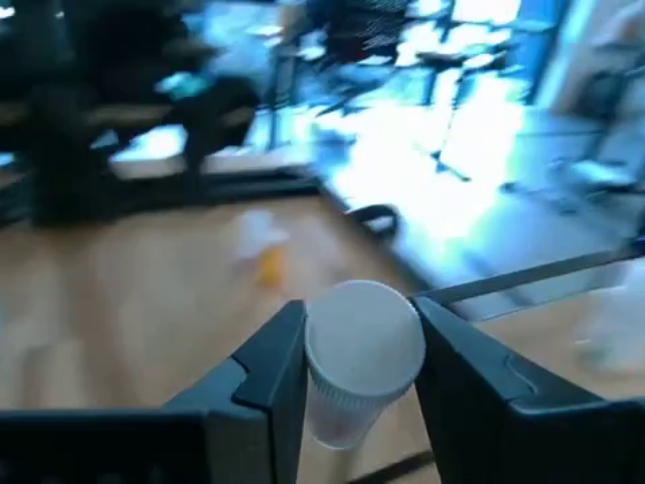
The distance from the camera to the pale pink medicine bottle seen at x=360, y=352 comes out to 9 centimetres.
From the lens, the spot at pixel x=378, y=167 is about 310 centimetres away.
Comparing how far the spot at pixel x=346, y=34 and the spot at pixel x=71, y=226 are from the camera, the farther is the spot at pixel x=346, y=34.
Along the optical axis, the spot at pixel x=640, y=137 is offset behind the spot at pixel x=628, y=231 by 97 centimetres.
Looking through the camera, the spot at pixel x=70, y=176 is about 52 centimetres away.
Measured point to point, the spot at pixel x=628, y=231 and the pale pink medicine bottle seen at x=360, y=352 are 326 centimetres apart.
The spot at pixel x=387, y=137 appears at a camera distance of 362 centimetres.
